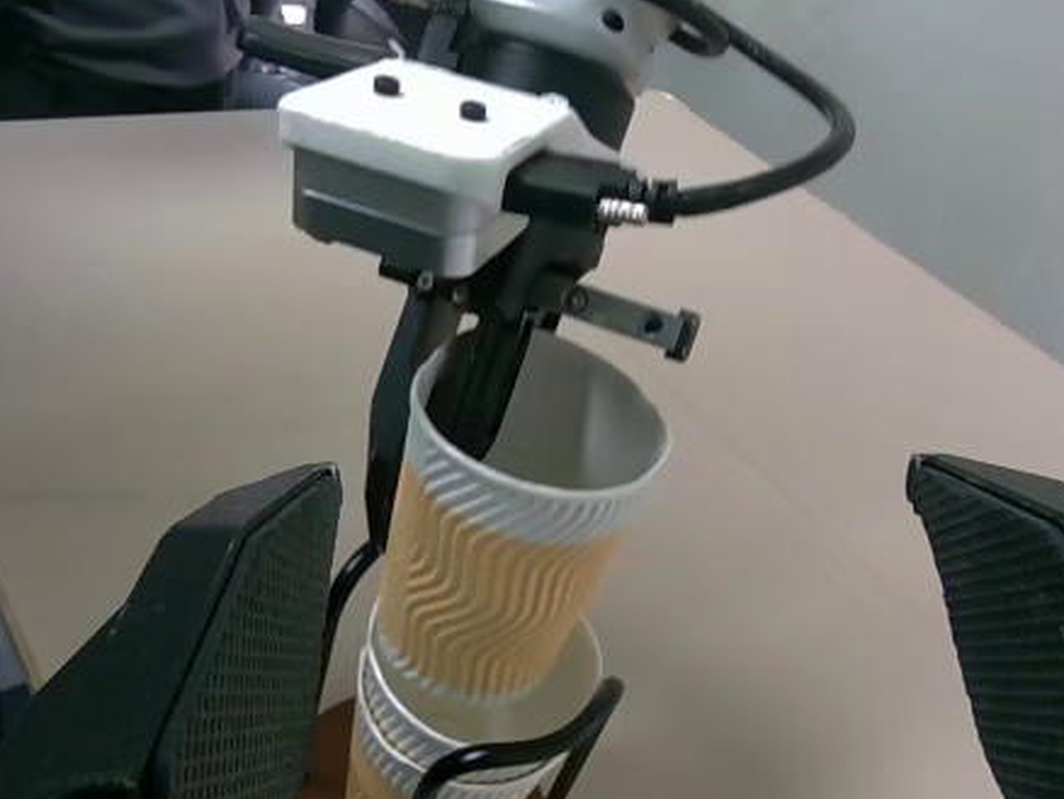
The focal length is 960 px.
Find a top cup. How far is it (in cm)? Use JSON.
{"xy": [504, 540], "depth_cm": 21.9}
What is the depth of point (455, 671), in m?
0.248
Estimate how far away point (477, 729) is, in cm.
25.9
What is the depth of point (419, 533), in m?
0.231
